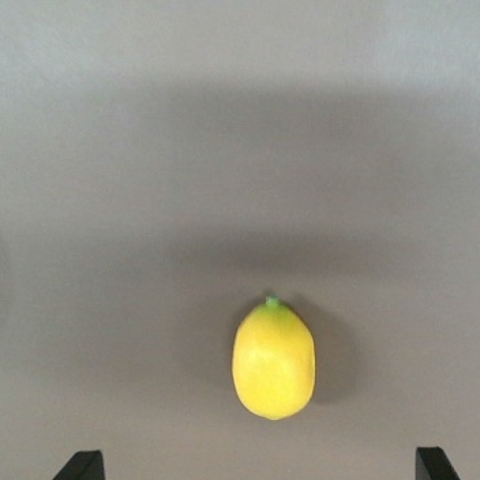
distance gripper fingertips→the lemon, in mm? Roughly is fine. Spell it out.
two hundred fifteen millimetres

